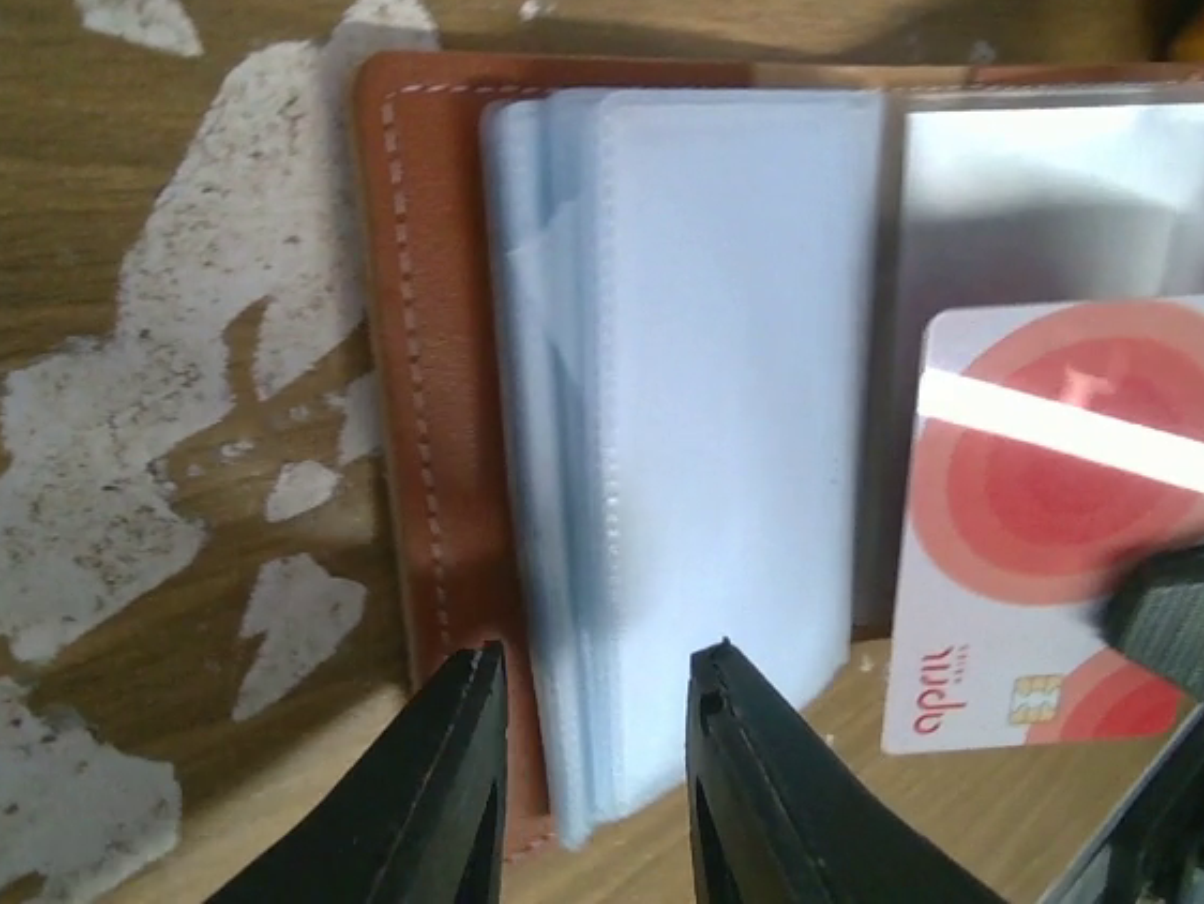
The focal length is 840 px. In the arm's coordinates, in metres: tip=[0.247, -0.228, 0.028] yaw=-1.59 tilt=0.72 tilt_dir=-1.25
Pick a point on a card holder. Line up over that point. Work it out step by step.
Card holder: at (682, 234)
Where the gripper would land: (555, 672)
Gap right in the image ≈ 0.017 m
Gap up in the image ≈ 0.050 m
Image right, in the arm's axes = (cos(yaw), sin(yaw)) = (cos(-1.59), sin(-1.59)) = (-0.019, -1.000)
Image up, in the arm's axes = (-sin(yaw), cos(yaw)) = (1.000, -0.019)
Move = gap right · image right + gap up · image up = 0.017 · (-0.019, -1.000) + 0.050 · (1.000, -0.019) = (0.050, -0.018) m
Goal = tip + move = (0.247, -0.228) + (0.050, -0.018) = (0.297, -0.246) m
Length of the move = √(0.050² + (-0.018)²) = 0.053 m
Lined up already (within 0.02 m)? 0.053 ≥ 0.02, so no
